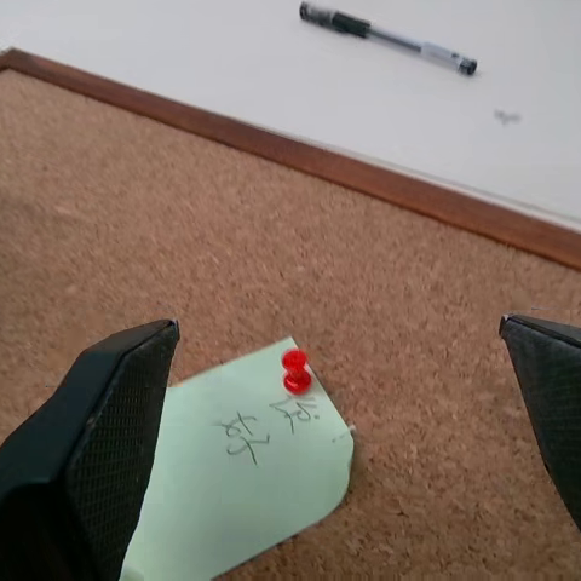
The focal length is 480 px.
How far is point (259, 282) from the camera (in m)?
0.159
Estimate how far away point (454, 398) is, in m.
0.129
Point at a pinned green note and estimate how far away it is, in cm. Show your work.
Pixel: (246, 483)
Edges: (174, 387), (263, 551)
Span in pixels = √((263 − 174)² + (551 − 387)²) = 187 px
True span ≈ 4.9 cm
Distance = focal length × true span ÷ span in pixels = 480 × 4.9 ÷ 187 = 12.6 cm
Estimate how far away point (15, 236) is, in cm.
18.0
